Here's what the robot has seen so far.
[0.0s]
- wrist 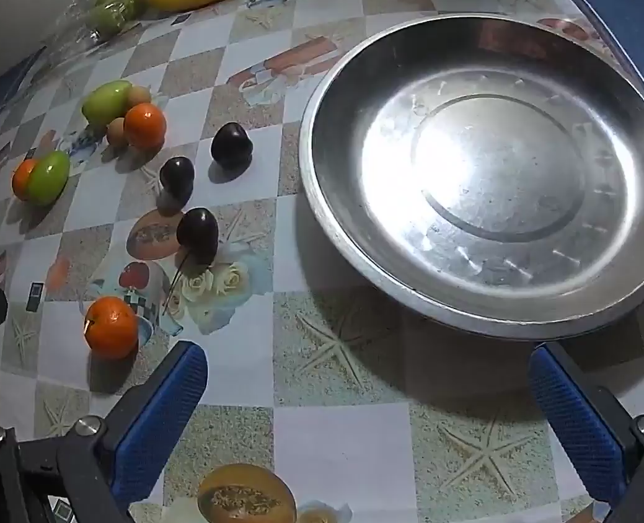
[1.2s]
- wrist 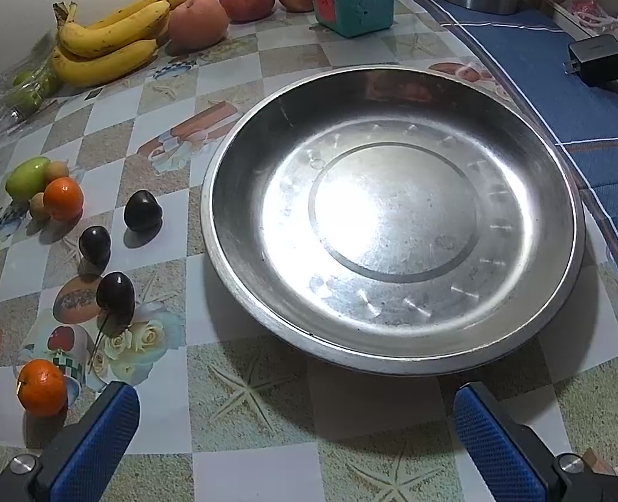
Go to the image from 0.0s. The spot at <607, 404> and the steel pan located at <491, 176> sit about 17.1 cm from each other.
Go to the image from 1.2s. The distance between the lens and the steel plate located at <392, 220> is 23.4 cm.
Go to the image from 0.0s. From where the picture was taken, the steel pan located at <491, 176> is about 20.9 cm away.
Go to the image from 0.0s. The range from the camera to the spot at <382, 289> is 16.5 cm.
